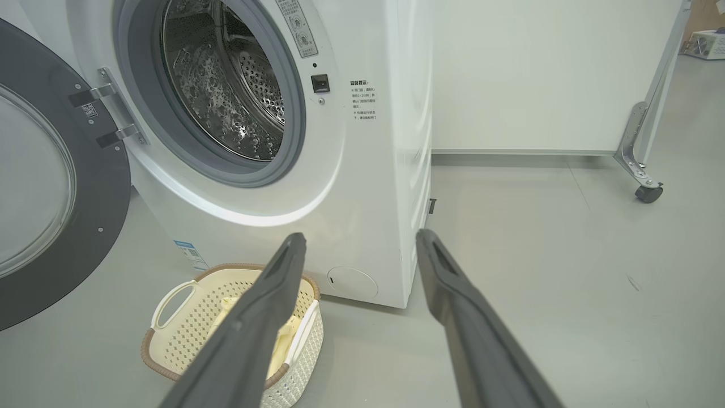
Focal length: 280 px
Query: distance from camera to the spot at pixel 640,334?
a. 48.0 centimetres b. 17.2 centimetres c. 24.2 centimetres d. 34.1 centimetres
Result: a
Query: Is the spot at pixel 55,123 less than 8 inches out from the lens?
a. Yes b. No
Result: b
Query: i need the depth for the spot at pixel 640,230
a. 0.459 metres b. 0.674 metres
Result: b
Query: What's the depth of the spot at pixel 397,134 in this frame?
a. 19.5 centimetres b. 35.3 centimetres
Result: b
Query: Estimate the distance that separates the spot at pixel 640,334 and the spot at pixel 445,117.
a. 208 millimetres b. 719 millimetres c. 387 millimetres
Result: b
